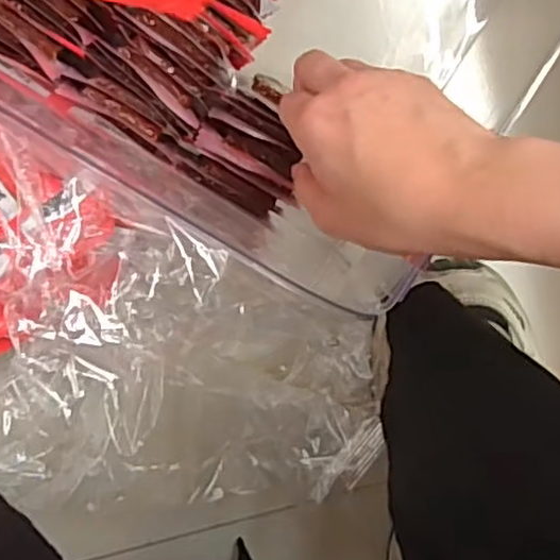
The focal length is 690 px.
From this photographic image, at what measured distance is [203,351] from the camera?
448 mm

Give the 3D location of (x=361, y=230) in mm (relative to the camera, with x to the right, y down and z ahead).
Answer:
(34, -22, 292)

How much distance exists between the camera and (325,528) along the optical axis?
526mm

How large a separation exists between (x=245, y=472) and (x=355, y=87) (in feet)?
0.901

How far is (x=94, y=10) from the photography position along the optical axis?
0.340 m

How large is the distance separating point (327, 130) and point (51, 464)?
0.299 meters

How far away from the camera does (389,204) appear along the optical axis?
0.280 metres

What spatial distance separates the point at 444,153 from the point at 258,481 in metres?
0.276

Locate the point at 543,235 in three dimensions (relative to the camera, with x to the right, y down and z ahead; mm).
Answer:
(91, -17, 245)

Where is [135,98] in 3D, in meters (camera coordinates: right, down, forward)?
(-0.078, -0.098, 0.357)

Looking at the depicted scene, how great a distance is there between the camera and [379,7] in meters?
0.418

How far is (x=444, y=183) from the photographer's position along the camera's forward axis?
0.267 m

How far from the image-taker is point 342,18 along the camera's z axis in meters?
0.421

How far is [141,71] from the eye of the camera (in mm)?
352

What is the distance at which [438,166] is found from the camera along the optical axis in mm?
271

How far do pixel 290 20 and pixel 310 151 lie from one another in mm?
168
